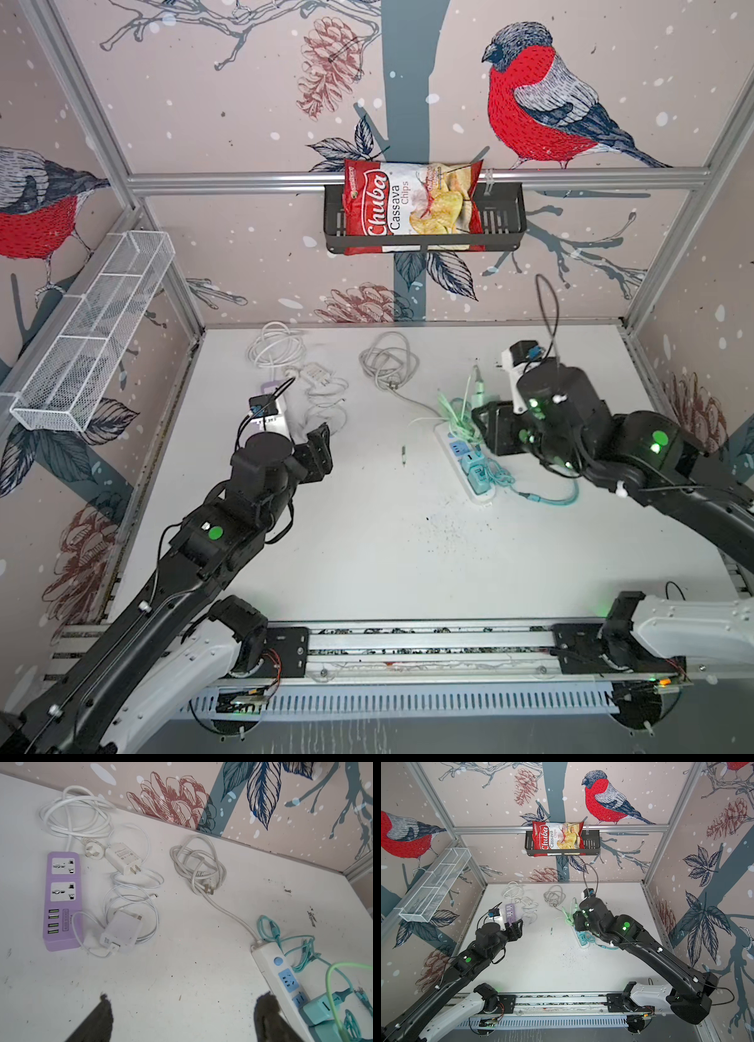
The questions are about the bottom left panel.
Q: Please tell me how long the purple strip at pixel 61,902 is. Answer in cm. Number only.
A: 16.1
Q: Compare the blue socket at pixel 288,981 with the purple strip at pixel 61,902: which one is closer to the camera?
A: purple strip
